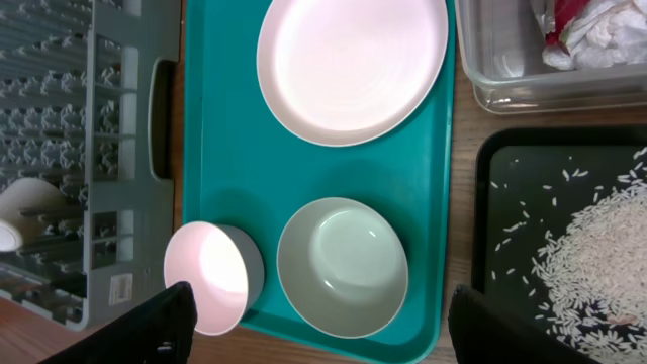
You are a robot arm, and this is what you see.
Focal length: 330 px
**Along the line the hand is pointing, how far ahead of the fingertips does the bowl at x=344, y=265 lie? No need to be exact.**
19 centimetres

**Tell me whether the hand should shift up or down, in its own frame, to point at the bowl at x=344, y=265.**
down

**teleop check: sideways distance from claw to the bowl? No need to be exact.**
2 centimetres to the right

